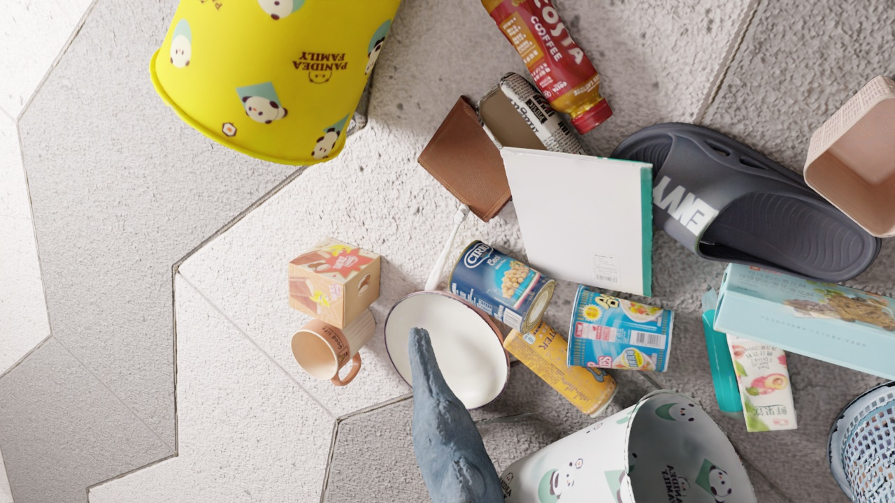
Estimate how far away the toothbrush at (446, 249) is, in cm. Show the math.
Opposite edges: (466, 205), (428, 291)
Physical size across the line of sight ≈ 12.1 cm
Size in the image = √((466 - 428)² + (291 - 205)²) = 94 px
Focal length ≈ 640 px
Depth = focal length × physical size / size in the image = 640 × 12.1 / 94 = 82.4 cm
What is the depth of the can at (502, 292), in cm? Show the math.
Opposite edges: (456, 262), (545, 310)
Physical size across the line of sight ≈ 12.4 cm
Size in the image = √((545 - 456)² + (310 - 262)²) = 101 px
Depth = focal length × physical size / size in the image = 640 × 12.4 / 101 = 78.6 cm
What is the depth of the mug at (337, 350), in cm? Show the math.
Opposite edges: (292, 336), (372, 336)
Physical size across the line of sight ≈ 11.9 cm
Size in the image = 372 - 292 = 80 px
Depth = focal length × physical size / size in the image = 640 × 11.9 / 80 = 95.2 cm
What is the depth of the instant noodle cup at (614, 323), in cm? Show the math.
Opposite edges: (570, 324), (671, 337)
Physical size across the line of sight ≈ 11.8 cm
Size in the image = √((671 - 570)² + (337 - 324)²) = 102 px
Depth = focal length × physical size / size in the image = 640 × 11.8 / 102 = 74.0 cm
